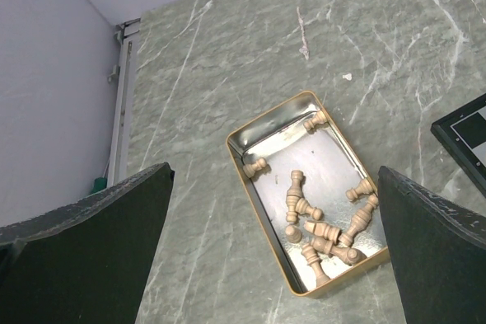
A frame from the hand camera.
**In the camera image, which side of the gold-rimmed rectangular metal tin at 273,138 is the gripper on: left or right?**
right

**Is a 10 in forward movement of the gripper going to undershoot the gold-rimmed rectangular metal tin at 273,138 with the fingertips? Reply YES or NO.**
NO.

